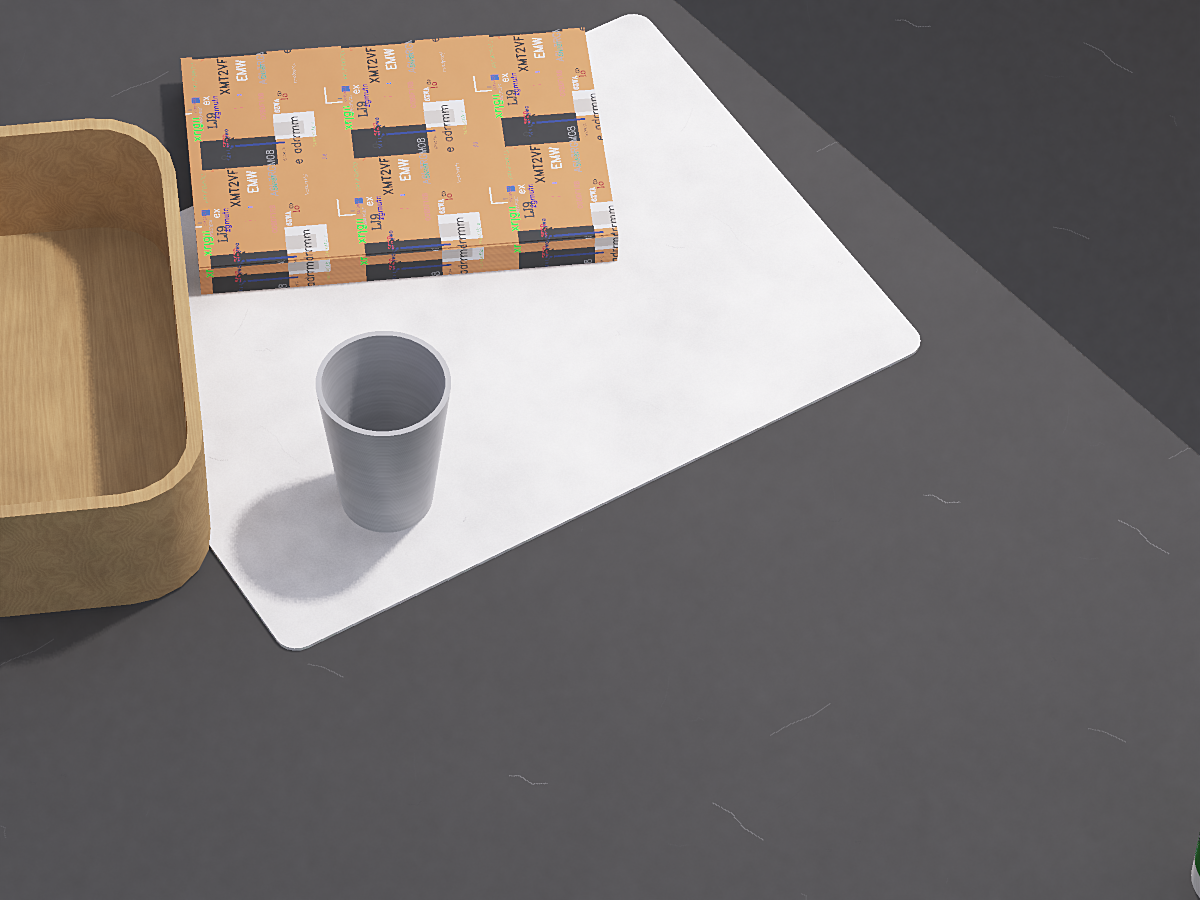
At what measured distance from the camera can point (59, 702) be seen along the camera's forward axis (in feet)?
7.53

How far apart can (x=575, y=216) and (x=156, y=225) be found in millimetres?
228

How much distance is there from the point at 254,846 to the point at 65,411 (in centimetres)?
29.3

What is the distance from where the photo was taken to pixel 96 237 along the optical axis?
2.48 metres

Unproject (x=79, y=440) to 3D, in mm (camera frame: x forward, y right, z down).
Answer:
(2394, -275, -5)

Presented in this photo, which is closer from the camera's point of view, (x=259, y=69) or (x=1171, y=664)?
(x=1171, y=664)

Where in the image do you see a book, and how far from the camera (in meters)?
(396, 161), 2.495 meters

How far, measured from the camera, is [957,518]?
237.9 centimetres

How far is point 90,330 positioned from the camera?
8.007 feet

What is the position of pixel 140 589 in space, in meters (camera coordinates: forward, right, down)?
(2.324, -0.235, 0.071)

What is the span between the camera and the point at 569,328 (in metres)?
2.45

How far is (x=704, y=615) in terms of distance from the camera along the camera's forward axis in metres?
2.34

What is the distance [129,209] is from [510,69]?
0.762 ft

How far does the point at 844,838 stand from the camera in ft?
7.39

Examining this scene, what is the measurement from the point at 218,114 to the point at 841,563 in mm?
445

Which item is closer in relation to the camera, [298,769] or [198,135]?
[298,769]

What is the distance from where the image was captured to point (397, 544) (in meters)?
2.36
